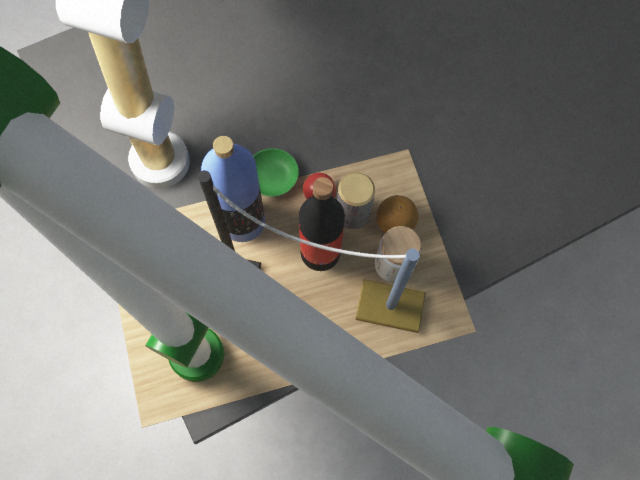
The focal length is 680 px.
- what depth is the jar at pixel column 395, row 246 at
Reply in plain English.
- Around 117.7cm.
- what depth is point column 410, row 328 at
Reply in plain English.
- Around 123.2cm.
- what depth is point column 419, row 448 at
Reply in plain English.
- Around 50.9cm.
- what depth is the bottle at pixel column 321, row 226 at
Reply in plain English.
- Around 109.0cm.
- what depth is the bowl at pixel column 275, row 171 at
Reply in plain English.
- Around 134.9cm.
